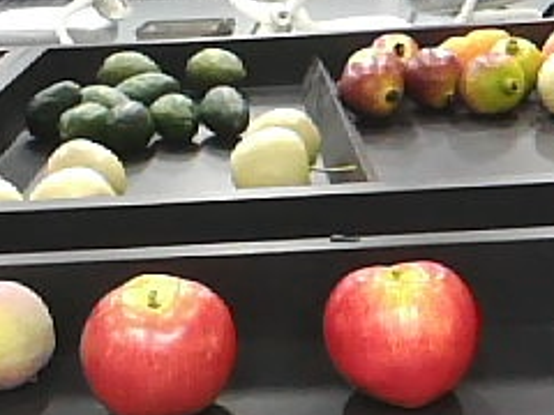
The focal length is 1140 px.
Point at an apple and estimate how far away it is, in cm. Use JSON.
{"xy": [158, 349], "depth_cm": 68.6}
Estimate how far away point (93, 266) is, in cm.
81.2
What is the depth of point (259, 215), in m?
0.91
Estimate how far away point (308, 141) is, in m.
1.11
